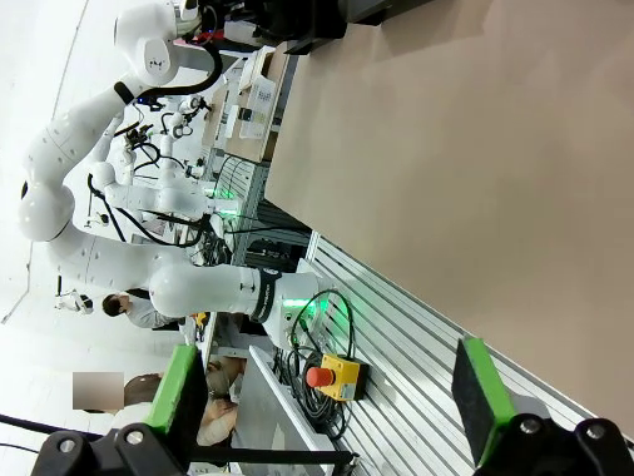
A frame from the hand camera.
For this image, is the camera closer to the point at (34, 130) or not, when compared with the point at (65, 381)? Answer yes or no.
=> No
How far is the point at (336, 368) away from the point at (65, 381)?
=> 3230 mm
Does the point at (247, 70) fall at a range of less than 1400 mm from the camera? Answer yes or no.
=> No
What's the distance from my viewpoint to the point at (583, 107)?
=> 323 mm
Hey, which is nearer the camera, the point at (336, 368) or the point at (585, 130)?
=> The point at (585, 130)
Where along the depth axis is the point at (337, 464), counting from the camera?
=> 726 mm
